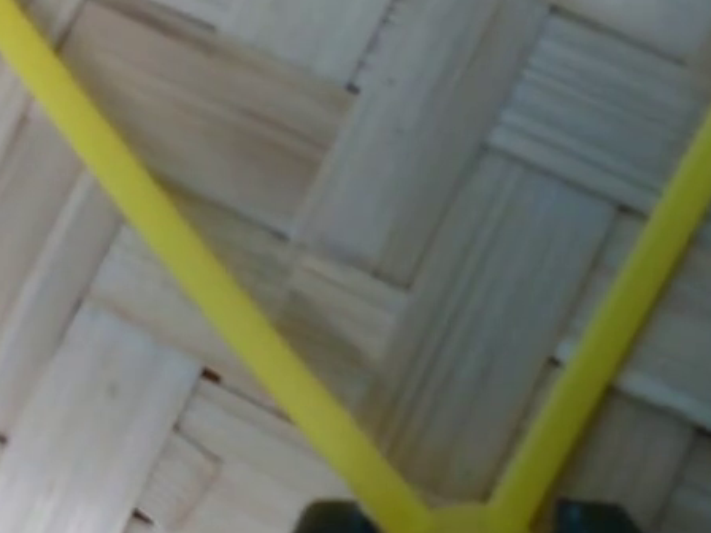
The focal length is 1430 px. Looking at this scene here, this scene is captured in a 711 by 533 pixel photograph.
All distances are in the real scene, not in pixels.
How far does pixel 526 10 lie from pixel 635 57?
10 millimetres

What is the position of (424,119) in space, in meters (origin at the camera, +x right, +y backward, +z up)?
(0.006, -0.125, 0.013)

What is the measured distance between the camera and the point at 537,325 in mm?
124

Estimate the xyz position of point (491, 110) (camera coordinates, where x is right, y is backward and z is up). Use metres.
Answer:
(0.012, -0.124, 0.014)

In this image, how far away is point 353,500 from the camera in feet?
0.405

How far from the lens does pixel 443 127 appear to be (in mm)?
125

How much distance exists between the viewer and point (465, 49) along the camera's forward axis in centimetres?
12.3

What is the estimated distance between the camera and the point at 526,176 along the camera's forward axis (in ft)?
0.407

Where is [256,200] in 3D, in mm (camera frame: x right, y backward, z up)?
(-9, -129, 6)

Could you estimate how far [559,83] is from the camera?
4.81 inches

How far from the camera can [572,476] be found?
123mm

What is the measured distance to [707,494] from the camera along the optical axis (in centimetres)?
12.1

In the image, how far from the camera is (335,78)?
4.98 inches
